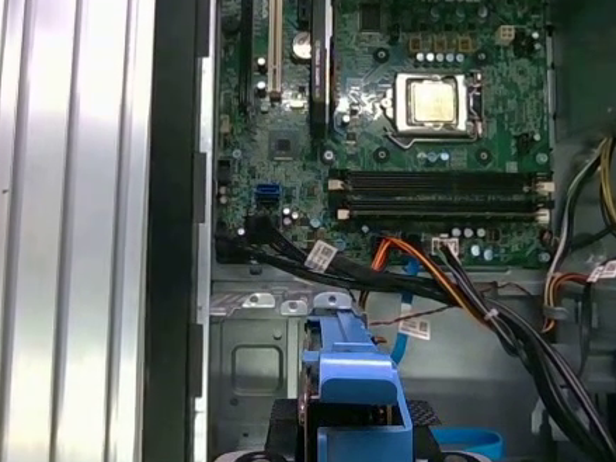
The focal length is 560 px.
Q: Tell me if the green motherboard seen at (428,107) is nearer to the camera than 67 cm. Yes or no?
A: yes
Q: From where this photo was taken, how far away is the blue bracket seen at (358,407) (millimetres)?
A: 126 mm
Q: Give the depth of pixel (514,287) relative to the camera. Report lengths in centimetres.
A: 41.4 cm
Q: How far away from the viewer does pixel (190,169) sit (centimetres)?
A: 24.8 cm
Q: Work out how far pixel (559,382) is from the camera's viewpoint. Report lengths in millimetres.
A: 326 mm
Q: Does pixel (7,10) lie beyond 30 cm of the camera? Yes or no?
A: yes
